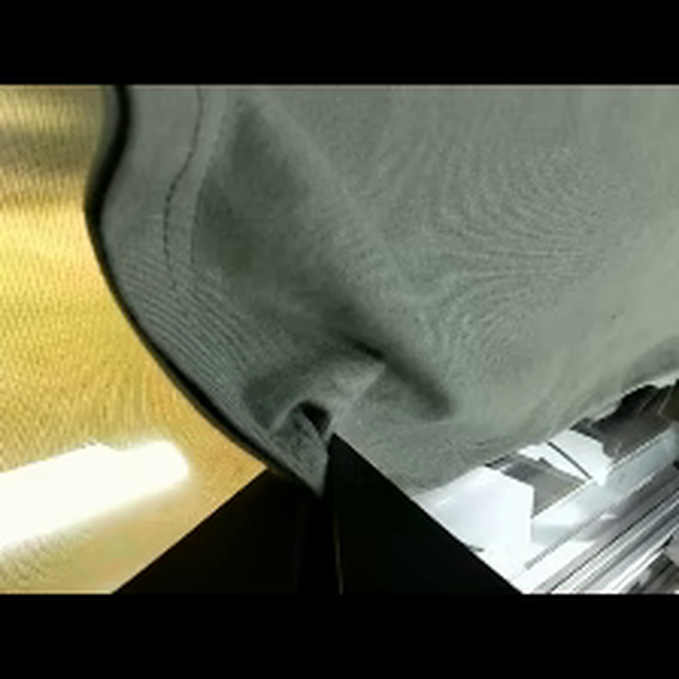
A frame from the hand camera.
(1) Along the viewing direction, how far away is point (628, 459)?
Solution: Close to 0.398 m.
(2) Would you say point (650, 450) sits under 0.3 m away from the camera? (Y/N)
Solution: N
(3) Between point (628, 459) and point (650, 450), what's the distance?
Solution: approx 0.023 m
